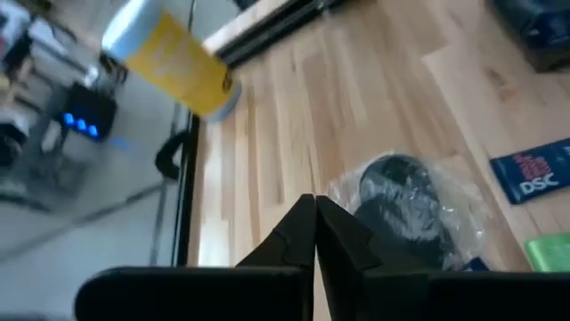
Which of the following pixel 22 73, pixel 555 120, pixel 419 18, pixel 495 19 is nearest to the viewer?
pixel 555 120

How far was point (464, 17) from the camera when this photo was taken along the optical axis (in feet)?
1.162

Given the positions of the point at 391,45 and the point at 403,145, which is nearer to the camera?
the point at 403,145

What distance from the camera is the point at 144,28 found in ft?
1.341

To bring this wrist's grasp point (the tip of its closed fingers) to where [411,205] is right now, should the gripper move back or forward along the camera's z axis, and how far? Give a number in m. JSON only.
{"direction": "forward", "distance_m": 0.169}

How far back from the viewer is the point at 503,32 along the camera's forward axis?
319 mm

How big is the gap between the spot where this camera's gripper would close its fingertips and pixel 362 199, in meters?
0.211

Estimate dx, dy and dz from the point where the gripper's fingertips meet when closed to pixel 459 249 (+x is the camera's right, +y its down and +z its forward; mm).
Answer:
(144, 58, 146)

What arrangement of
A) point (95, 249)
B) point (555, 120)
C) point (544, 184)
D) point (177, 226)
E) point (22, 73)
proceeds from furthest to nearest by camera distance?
1. point (22, 73)
2. point (95, 249)
3. point (177, 226)
4. point (555, 120)
5. point (544, 184)

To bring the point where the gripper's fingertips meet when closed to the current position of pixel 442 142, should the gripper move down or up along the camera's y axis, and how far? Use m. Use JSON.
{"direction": "up", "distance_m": 0.042}

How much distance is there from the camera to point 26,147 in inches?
111.81

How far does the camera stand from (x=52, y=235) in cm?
302.3

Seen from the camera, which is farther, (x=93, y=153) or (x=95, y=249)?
(x=93, y=153)

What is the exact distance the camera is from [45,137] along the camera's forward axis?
9.885 feet

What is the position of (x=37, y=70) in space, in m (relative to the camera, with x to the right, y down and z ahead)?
(-2.776, -1.029, 3.181)

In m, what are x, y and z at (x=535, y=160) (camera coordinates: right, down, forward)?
(0.213, -0.002, 0.245)

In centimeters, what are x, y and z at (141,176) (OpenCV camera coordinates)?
(-127.2, 11.1, 250.5)

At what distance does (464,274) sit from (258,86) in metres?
0.529

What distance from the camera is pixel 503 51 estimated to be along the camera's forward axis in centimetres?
31.1

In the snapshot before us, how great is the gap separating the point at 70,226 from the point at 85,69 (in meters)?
2.218

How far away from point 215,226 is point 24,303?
347.6cm

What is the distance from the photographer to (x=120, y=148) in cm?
297.4

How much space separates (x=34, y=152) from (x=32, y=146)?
0.065m

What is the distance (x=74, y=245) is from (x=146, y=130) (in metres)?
1.248

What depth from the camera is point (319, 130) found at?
41.0 cm

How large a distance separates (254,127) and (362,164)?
0.215 meters

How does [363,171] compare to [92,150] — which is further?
[92,150]
